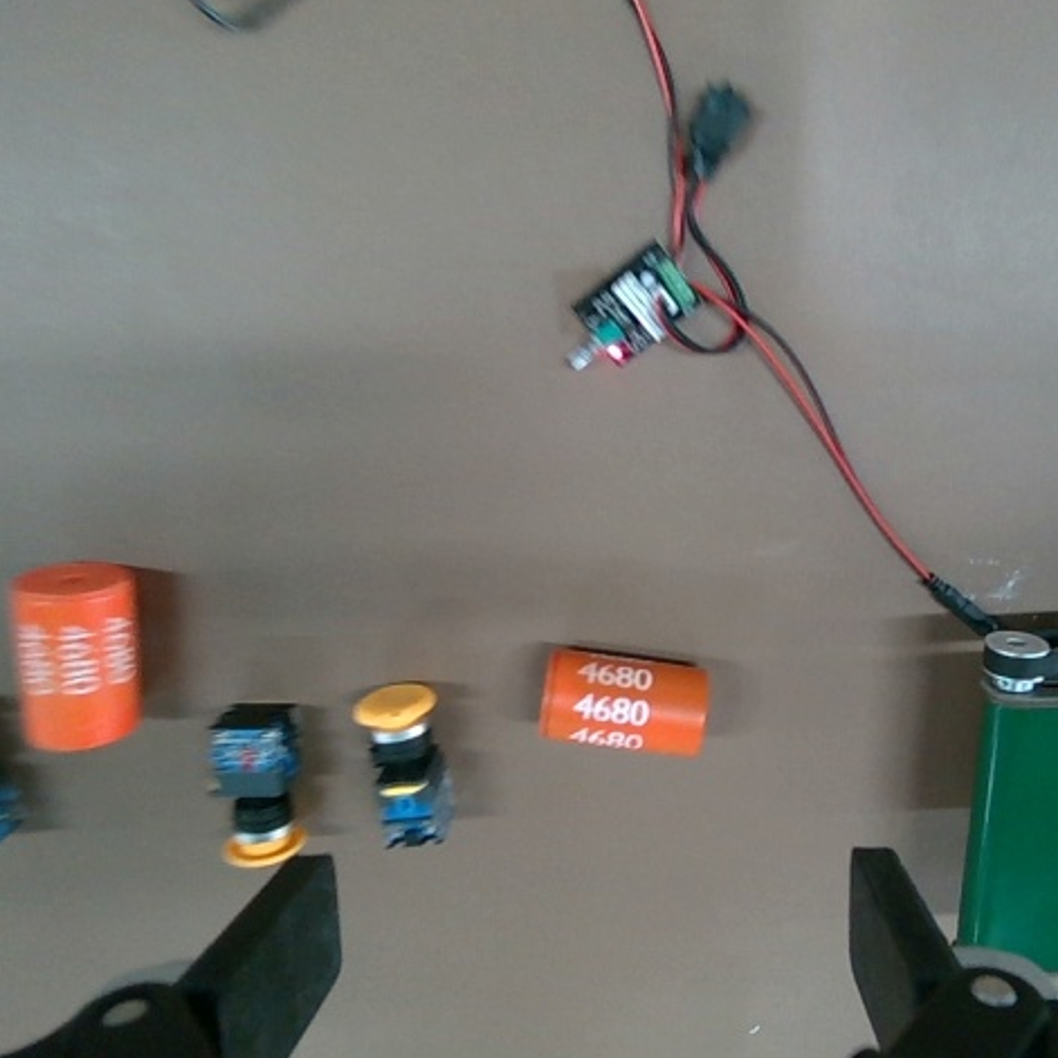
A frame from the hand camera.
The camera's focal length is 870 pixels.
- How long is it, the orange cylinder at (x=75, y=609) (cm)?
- Approx. 8.9 cm
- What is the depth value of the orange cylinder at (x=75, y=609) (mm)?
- Approx. 398 mm
